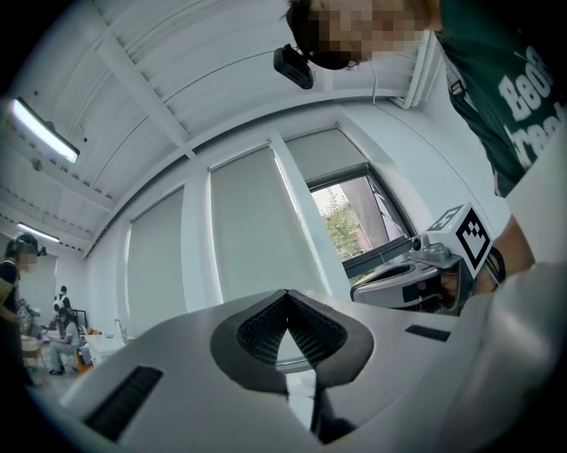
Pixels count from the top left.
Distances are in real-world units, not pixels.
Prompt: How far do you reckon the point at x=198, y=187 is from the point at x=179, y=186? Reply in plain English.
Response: It's about 0.512 meters.

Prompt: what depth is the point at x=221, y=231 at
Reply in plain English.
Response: Maybe 1.063 meters.

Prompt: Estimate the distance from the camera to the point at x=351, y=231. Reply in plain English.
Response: 1.109 meters from the camera.

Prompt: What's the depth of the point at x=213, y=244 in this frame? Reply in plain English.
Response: The camera is 1.036 meters from the point at x=213, y=244.

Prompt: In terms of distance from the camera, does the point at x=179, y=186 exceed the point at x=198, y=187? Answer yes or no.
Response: Yes.

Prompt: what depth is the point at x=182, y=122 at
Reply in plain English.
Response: 0.925 meters, roughly.

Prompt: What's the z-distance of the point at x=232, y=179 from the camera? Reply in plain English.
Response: Its depth is about 1.203 meters.

